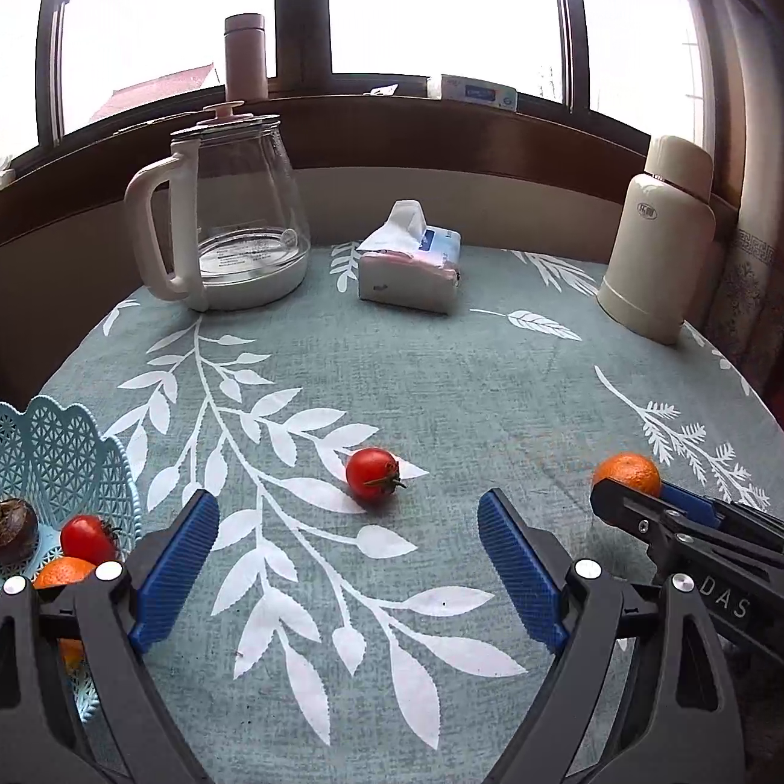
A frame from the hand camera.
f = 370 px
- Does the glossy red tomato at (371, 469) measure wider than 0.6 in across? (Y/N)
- Y
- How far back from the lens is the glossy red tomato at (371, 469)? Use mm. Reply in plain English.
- In camera coordinates, the glossy red tomato at (371, 469) has a depth of 183 mm.
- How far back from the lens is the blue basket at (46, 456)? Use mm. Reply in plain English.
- The blue basket at (46, 456) has a depth from the camera of 170 mm.
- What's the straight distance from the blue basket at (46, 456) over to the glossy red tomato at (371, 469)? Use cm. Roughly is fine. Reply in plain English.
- distance from the blue basket at (46, 456) to the glossy red tomato at (371, 469) is roughly 20 cm
